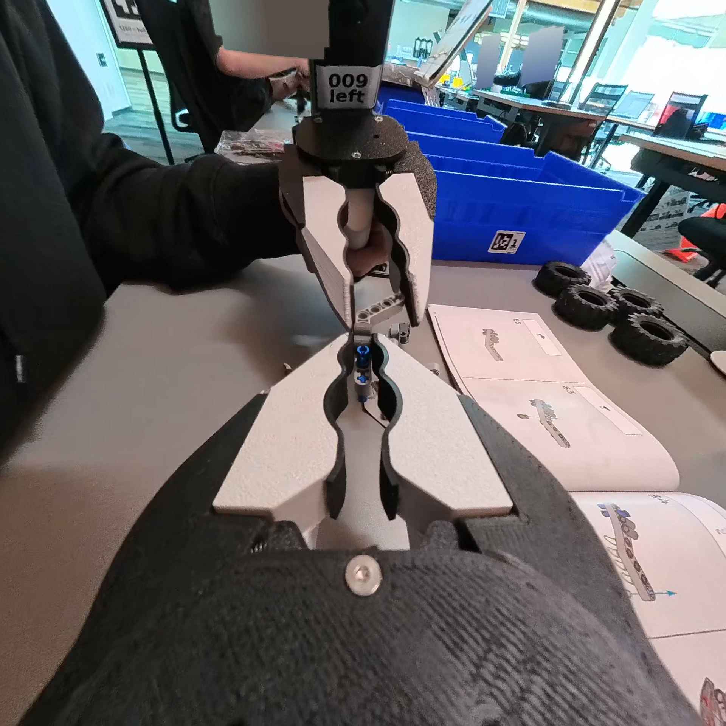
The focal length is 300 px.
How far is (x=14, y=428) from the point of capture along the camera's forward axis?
175 millimetres

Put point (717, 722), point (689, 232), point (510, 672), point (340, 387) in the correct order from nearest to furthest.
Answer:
point (510, 672)
point (340, 387)
point (717, 722)
point (689, 232)

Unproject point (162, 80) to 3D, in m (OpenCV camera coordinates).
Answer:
(-2.504, -3.517, 3.795)

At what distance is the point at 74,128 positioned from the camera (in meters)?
0.239

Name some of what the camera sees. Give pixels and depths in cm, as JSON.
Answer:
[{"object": "blue bin", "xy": [522, 208], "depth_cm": 35.9}]

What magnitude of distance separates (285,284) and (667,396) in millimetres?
369

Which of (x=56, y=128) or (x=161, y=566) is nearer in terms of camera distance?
(x=161, y=566)

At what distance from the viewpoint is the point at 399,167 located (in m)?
0.193

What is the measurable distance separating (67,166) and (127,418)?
214mm

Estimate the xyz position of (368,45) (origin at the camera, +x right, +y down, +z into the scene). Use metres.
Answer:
(0.003, -0.174, 0.167)

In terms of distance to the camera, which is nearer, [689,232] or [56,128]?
[56,128]

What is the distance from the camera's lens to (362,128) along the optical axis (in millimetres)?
199

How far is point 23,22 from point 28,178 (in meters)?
0.118

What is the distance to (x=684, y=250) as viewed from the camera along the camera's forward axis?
5.989 ft

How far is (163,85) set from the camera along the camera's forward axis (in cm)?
376.3

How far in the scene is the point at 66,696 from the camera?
4.1cm

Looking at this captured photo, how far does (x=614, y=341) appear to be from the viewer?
31.5 centimetres

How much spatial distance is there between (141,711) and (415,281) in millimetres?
161
